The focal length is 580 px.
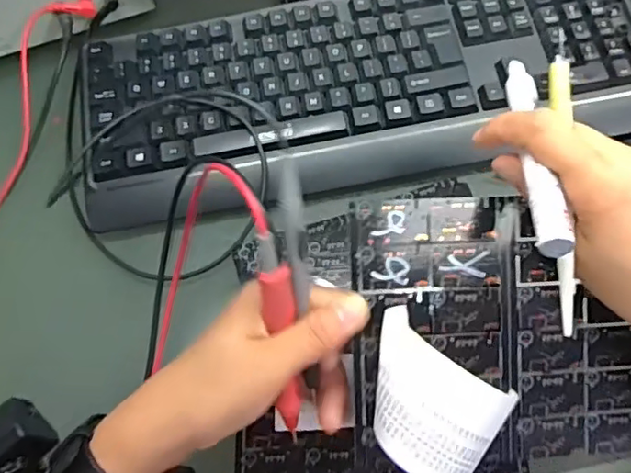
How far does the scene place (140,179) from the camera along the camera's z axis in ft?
1.389

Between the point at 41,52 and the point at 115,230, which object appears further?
the point at 41,52

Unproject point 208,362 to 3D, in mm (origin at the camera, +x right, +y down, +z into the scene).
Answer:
(-51, 60, 284)

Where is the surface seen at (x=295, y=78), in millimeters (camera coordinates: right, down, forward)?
(-15, -118, 433)

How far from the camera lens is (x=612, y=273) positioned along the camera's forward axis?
26.1 cm

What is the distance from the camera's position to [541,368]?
0.313 metres

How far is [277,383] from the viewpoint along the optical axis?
0.929ft

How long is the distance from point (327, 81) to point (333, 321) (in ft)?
0.703

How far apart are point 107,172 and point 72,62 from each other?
11.4cm

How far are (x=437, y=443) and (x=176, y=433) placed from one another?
0.122 m

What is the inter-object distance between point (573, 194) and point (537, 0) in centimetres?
25.1

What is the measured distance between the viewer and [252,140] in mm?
421

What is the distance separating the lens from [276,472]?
1.125ft

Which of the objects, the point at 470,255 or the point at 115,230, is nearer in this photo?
the point at 470,255

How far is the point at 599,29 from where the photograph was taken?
43.0 centimetres

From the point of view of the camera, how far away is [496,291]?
30.7cm

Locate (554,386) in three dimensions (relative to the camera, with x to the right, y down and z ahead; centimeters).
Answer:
(12.9, 8.1, 31.4)

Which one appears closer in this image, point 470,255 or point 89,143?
point 470,255

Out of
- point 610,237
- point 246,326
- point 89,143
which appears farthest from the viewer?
point 89,143

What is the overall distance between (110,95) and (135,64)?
0.103 ft

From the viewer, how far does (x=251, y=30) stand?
450 mm

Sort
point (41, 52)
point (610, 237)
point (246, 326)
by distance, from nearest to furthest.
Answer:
point (610, 237)
point (246, 326)
point (41, 52)

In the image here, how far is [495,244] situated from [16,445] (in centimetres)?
26.5
